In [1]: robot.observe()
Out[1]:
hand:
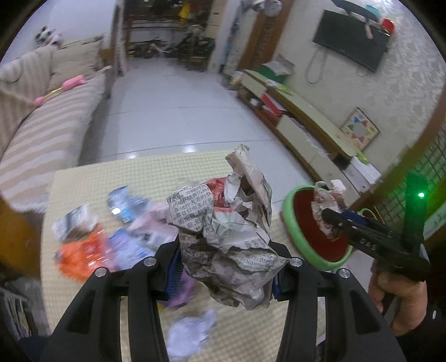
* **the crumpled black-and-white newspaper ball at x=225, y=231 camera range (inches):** 2.8
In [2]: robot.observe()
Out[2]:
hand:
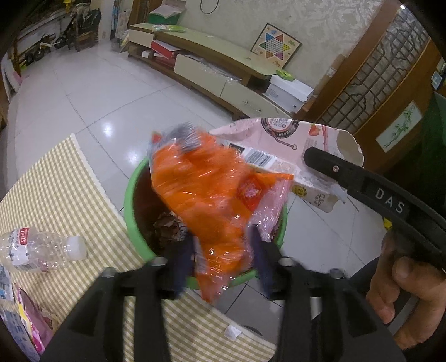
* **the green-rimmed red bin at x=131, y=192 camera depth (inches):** 7.6
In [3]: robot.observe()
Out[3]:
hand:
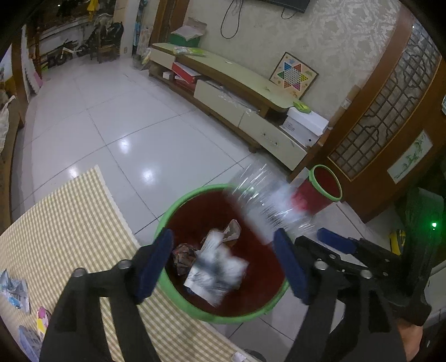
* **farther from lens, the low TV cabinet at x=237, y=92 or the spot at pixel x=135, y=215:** low TV cabinet at x=237, y=92
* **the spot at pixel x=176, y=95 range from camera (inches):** 52.2
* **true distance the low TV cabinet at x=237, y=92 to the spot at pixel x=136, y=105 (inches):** 31.0
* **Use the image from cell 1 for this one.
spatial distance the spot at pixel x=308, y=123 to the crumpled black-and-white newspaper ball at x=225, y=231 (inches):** 53.7
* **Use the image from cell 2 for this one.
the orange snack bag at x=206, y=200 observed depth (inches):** 3.7
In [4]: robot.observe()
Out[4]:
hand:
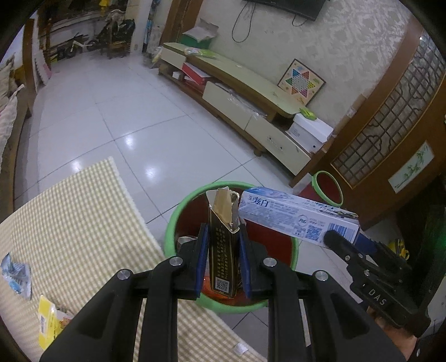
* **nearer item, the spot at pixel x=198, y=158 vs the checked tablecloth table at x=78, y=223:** checked tablecloth table at x=78, y=223
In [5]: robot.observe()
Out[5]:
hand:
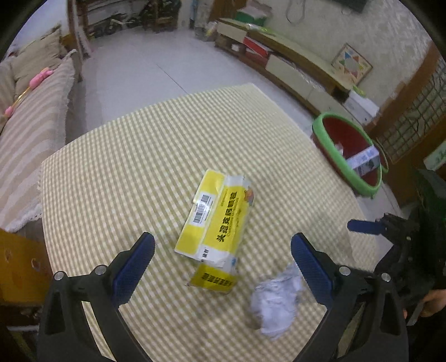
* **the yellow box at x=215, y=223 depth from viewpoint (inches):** 7.4
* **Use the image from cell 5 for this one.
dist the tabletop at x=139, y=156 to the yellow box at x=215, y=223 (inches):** 6.4
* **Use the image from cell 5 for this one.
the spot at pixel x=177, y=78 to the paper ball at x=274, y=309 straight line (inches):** 54.7
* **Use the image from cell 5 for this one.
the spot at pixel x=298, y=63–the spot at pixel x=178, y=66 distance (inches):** 38.7
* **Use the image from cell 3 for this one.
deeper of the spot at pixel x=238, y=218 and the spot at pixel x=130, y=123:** spot at pixel x=130, y=123
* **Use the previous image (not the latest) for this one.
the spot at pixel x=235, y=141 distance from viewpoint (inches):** 46.7
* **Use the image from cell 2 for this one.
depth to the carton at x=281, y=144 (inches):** 6.5
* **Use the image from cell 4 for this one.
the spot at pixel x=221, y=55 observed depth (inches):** 49.8
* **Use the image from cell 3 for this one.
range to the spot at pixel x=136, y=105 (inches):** 44.0
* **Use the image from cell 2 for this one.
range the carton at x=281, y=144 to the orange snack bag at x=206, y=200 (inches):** 4.4
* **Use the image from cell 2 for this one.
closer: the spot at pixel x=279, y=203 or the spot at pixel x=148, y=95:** spot at pixel x=279, y=203
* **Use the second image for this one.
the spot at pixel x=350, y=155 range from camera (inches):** 4.9
